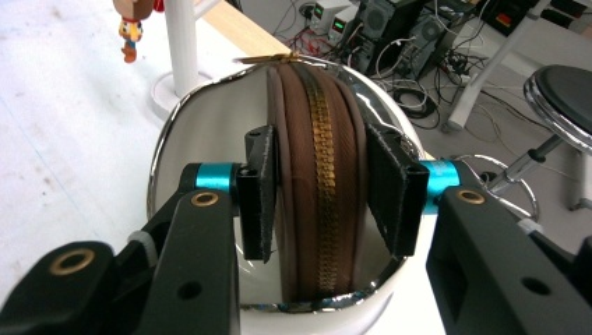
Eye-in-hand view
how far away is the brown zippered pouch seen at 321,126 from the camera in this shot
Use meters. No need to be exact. 0.10
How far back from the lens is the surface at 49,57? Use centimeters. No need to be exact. 27
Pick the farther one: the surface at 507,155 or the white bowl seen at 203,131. surface at 507,155
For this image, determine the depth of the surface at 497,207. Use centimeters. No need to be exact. 7
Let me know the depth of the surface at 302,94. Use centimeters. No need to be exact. 11
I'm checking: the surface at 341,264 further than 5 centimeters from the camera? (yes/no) Yes
